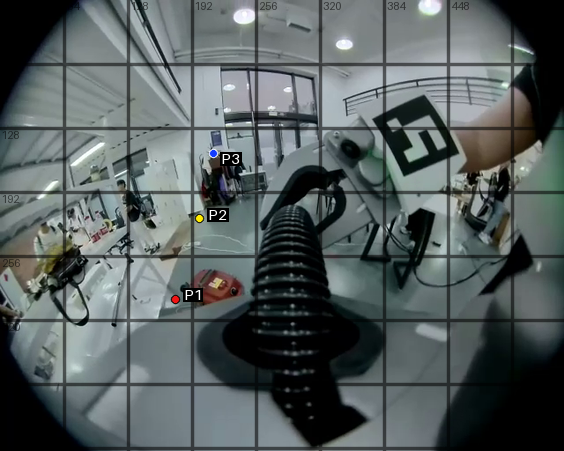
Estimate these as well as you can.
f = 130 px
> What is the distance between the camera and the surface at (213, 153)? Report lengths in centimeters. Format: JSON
{"result_cm": 326}
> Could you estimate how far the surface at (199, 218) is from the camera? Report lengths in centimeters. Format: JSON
{"result_cm": 298}
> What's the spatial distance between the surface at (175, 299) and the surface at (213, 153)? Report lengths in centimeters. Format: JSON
{"result_cm": 376}
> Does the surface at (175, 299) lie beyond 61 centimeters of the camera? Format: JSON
{"result": true}
